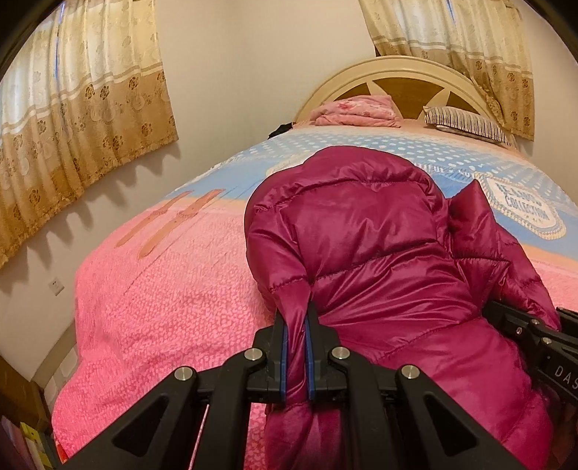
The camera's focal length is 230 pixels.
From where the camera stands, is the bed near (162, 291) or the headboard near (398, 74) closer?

bed

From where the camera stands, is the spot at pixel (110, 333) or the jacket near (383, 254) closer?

jacket near (383, 254)

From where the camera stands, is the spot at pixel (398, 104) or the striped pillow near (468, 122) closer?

striped pillow near (468, 122)

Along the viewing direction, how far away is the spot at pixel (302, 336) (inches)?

3.8

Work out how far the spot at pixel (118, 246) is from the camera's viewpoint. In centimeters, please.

41.9

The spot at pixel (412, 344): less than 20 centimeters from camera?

Yes

